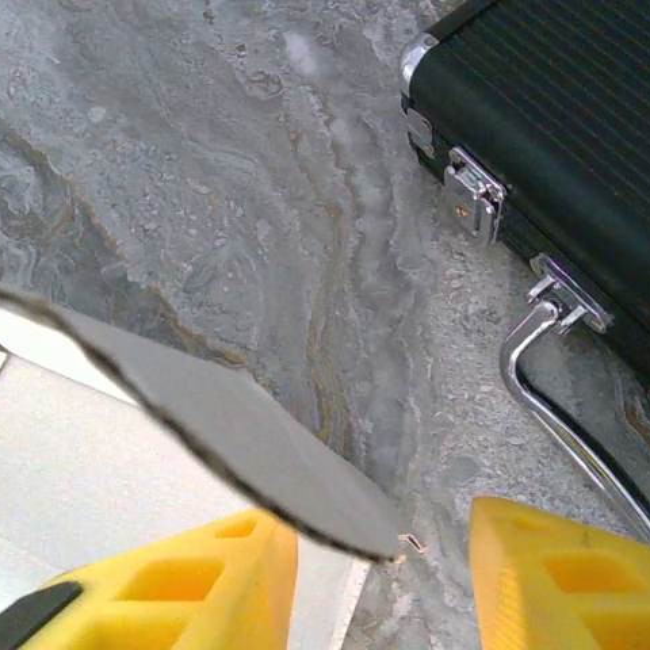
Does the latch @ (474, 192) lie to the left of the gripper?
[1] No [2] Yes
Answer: 1
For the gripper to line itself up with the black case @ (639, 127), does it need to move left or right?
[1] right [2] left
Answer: 1
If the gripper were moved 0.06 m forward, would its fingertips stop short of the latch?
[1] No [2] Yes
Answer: 2
